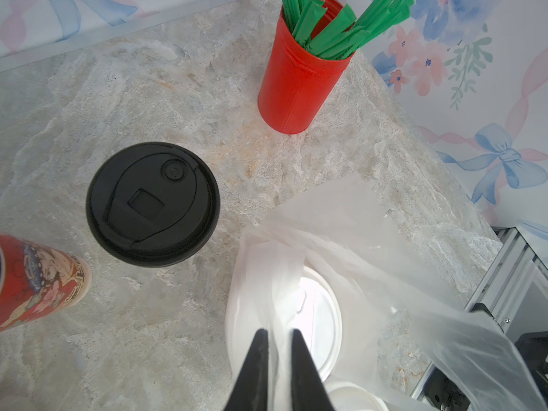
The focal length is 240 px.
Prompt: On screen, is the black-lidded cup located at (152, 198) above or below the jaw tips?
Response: above

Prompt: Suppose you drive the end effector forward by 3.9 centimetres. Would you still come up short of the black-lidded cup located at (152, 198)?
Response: yes

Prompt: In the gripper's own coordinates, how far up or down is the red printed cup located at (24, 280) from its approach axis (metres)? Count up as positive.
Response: -0.034

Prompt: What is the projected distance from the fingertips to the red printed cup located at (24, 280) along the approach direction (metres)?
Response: 0.066

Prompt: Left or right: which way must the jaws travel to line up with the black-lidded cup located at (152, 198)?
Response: left

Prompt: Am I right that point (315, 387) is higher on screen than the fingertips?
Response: no

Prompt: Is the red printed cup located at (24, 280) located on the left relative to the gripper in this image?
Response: yes

